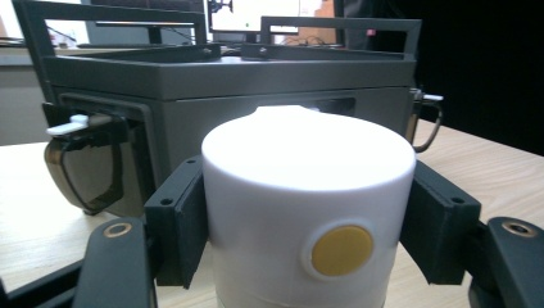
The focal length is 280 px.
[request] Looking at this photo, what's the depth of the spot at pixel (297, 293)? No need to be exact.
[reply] 7 cm
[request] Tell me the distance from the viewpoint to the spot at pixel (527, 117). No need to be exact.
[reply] 108 cm
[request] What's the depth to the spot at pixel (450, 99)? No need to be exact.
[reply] 133 cm
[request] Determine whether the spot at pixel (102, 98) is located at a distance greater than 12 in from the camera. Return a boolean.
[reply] False
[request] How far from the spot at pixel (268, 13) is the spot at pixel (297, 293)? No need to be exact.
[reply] 195 cm
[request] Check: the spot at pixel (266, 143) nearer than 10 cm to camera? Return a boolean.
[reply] True
